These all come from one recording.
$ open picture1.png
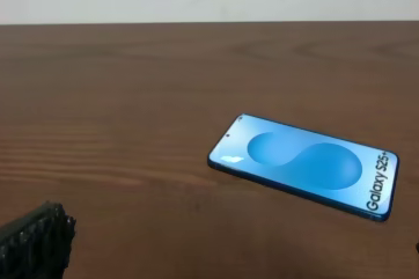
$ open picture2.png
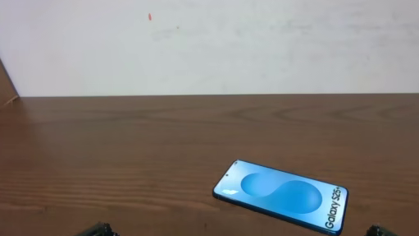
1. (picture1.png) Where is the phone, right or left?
Right
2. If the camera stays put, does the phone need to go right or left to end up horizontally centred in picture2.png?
Left
